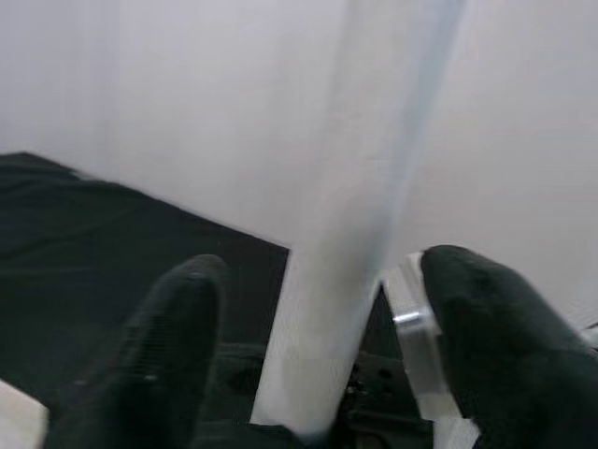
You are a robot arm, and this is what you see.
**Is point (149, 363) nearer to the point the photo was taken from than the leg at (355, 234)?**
yes

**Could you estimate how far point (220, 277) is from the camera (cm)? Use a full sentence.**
In this image, the depth of point (220, 277) is roughly 9.2 cm.

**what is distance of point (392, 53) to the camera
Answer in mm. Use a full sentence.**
The camera sees point (392, 53) at a depth of 70 mm.

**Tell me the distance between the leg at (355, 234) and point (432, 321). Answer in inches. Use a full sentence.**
A straight line from the leg at (355, 234) to point (432, 321) would be 1.1 in long.

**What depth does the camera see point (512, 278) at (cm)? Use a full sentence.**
Point (512, 278) lies at roughly 7.5 cm from the camera.

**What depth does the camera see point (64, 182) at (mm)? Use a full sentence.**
Point (64, 182) lies at roughly 843 mm from the camera.

